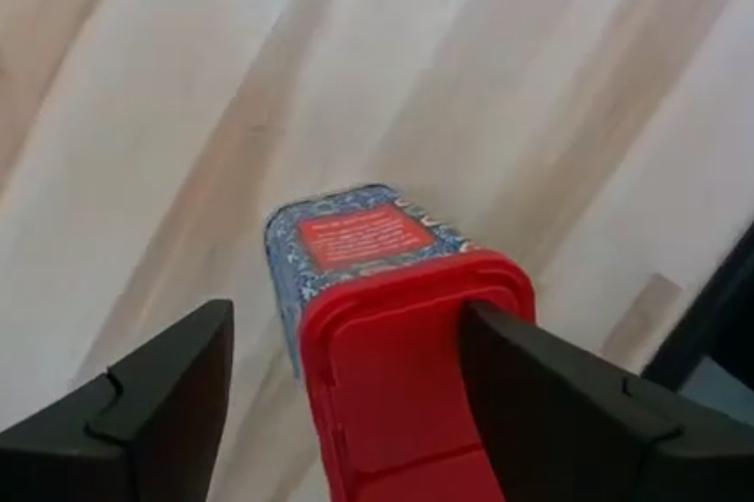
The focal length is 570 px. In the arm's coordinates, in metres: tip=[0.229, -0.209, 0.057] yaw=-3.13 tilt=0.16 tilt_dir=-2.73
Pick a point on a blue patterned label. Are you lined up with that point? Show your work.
Blue patterned label: pixel (349, 235)
Where the gripper would land: (350, 321)
Gap right in the picture: about 0.006 m
Gap up in the picture: about 0.008 m
Picture right, in the arm's axes = (cos(yaw), sin(yaw)) = (cos(-3.13), sin(-3.13)) = (-1.000, -0.012)
Picture up, in the arm's axes = (-sin(yaw), cos(yaw)) = (0.012, -1.000)
Move = gap right * picture right + gap up * picture up = 0.006 * (-1.000, -0.012) + 0.008 * (0.012, -1.000) = (-0.006, -0.008) m
Target = tip + move = (0.229, -0.209) + (-0.006, -0.008) = (0.223, -0.217) m
Length of the move = sqrt((-0.006)^2 + (-0.008)^2) = 0.010 m
Lined up (within 0.02 m)? 0.010 < 0.02, so yes
